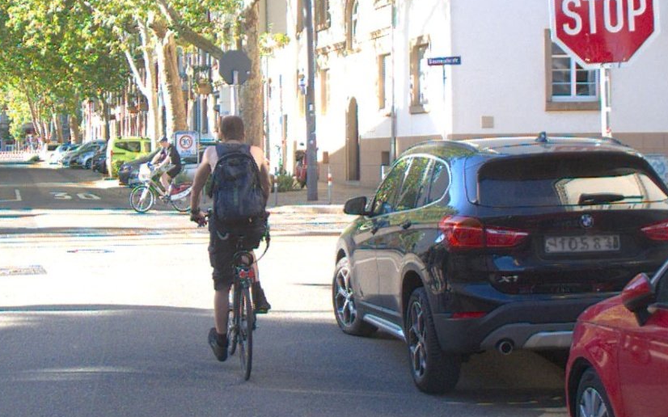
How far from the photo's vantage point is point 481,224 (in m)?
8.46

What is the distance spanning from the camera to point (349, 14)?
145ft

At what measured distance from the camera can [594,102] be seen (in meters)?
35.3

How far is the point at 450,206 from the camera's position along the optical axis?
876cm

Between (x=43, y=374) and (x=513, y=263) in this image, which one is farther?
(x=43, y=374)

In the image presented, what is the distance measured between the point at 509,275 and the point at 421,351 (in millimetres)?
1102

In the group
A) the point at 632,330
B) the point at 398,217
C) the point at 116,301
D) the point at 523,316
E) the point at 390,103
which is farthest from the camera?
the point at 390,103

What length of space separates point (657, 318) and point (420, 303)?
11.9 ft

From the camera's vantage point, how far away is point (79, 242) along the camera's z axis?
2239 centimetres

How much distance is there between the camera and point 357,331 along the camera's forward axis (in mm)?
11586

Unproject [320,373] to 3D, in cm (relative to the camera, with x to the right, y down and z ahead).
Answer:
(-10, 113, 952)

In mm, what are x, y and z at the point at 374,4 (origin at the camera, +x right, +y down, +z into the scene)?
(1239, -6073, 41000)

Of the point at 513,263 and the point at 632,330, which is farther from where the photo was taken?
the point at 513,263

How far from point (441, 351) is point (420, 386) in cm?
66

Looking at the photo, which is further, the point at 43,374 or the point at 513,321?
the point at 43,374

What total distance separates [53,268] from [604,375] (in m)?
12.3

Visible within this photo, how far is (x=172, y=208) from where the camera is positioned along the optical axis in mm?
34362

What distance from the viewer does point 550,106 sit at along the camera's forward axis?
35.0 meters

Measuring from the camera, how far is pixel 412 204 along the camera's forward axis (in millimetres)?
9769

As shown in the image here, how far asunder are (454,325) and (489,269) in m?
0.40

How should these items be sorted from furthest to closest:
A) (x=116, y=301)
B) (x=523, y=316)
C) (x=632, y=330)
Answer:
(x=116, y=301) → (x=523, y=316) → (x=632, y=330)

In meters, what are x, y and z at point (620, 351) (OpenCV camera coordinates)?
(1.28, 0.61, 6.11)

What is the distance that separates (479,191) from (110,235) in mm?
16900
